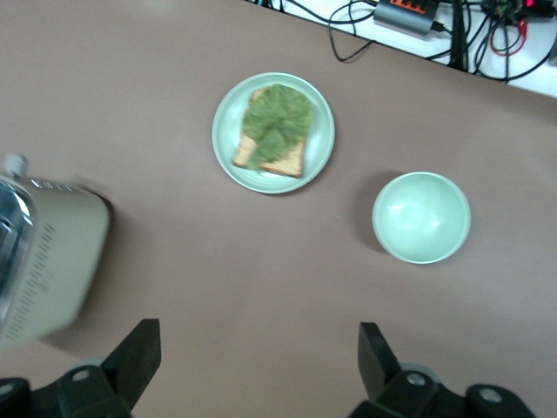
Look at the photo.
<question>From the tips of the fingers, how far forward along the approach axis is the toaster in inches?</question>
<answer>12.2in ahead.</answer>
<question>Which way to the pale green bowl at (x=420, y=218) from the tool tip, left or right?</question>
<answer>For the pale green bowl, it's right.</answer>
<question>How far forward along the gripper's axis does the pale green bowl sit relative to the gripper's fingertips in inches?</question>
<answer>14.8in along the approach axis.</answer>
